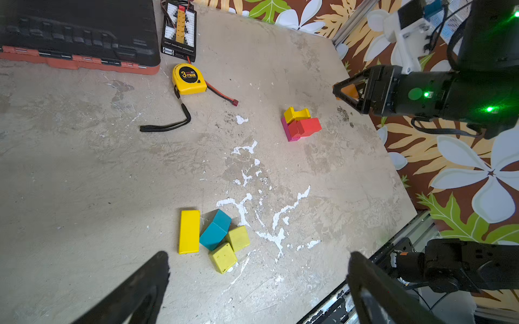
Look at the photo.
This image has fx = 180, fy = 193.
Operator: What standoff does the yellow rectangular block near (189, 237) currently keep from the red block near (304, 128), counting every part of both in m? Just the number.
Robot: 0.259
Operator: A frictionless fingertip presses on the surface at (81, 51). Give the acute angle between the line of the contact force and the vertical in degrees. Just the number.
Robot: 75
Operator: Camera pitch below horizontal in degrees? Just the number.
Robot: 55
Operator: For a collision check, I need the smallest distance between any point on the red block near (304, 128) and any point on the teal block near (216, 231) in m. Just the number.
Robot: 0.229
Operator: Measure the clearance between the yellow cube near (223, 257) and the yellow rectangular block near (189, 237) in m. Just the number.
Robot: 0.017
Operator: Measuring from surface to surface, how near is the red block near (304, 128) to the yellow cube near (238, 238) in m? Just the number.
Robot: 0.227
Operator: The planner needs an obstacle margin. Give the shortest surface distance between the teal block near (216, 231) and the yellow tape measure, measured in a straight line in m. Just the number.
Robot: 0.219
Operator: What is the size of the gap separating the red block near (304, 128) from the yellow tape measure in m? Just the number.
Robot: 0.200
